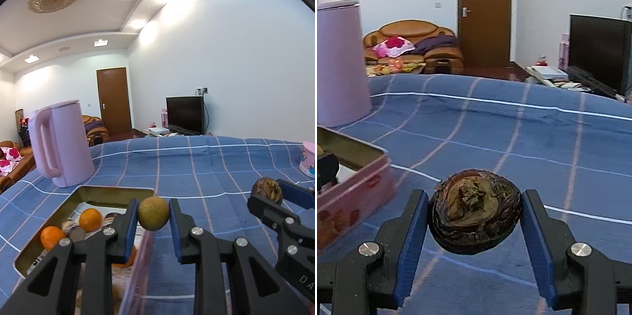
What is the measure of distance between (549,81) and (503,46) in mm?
2574

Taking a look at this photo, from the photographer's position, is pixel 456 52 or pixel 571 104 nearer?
pixel 571 104

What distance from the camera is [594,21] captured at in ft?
5.086

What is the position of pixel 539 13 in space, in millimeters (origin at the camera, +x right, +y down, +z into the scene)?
(815, -1745, 2945)

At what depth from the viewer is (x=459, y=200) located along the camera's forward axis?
11.2cm

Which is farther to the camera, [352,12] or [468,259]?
[352,12]

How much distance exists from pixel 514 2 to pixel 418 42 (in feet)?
5.902

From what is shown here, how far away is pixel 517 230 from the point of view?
0.236 m

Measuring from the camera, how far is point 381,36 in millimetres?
3440

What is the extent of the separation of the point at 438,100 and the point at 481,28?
4.086m

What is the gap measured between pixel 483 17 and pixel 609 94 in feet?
10.377

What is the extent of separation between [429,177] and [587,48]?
1.817m

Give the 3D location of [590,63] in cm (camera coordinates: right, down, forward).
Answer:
(81.7, -63.7, 170.6)

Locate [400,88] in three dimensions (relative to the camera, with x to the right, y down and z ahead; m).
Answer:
(-0.141, -0.130, 0.493)

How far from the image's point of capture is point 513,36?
4142mm

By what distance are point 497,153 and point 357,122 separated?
255 mm

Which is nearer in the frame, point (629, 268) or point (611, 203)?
point (629, 268)

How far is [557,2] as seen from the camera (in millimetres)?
2398

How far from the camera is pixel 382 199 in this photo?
0.262m

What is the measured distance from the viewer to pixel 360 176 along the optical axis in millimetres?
230

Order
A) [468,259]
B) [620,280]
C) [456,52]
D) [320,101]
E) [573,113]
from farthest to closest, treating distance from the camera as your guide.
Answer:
[456,52] → [320,101] → [573,113] → [468,259] → [620,280]

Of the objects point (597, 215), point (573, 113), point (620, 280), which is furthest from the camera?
point (573, 113)

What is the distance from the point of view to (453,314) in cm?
16.4
